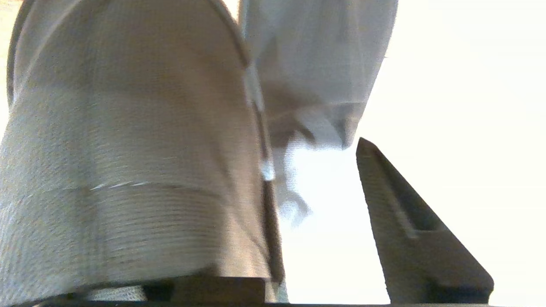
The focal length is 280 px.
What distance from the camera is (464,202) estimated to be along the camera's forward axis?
26.4 centimetres

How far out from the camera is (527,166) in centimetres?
25.6

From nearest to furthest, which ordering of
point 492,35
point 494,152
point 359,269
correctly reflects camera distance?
1. point 492,35
2. point 494,152
3. point 359,269

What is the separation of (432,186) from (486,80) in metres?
0.099

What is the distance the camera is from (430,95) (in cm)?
22.4

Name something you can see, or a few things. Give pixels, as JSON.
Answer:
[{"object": "slippers", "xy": [126, 149]}]

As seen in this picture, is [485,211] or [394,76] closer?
[394,76]

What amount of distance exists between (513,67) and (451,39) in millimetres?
62

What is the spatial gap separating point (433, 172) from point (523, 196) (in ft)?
0.338

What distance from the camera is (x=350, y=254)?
0.275 meters

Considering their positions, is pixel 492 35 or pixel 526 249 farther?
pixel 526 249

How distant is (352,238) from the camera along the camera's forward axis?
0.846 feet

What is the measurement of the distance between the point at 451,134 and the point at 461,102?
1.09 inches

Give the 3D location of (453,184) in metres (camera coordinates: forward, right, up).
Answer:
(0.256, 0.166, -0.029)

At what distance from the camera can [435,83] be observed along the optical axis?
221mm

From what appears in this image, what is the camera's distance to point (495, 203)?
0.879 feet

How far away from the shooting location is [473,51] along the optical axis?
0.701 ft

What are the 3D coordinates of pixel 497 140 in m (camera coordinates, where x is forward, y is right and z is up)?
(0.244, 0.199, 0.012)
